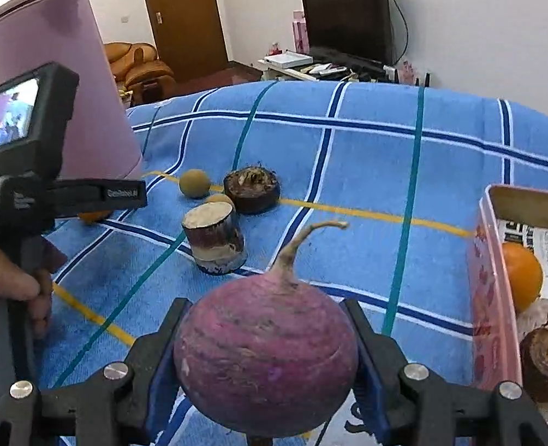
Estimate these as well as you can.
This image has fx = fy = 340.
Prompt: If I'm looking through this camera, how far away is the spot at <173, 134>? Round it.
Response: 36 cm

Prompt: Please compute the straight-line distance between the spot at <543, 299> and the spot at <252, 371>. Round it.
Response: 19 cm

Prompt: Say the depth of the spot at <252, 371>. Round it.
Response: 7 cm

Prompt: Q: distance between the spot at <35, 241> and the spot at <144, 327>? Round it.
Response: 8 cm

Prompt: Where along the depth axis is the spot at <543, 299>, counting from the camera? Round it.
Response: 15 cm

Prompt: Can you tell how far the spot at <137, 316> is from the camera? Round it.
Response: 19 cm

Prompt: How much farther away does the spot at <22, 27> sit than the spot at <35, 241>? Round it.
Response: 4 cm

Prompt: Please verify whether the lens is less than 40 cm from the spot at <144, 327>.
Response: yes

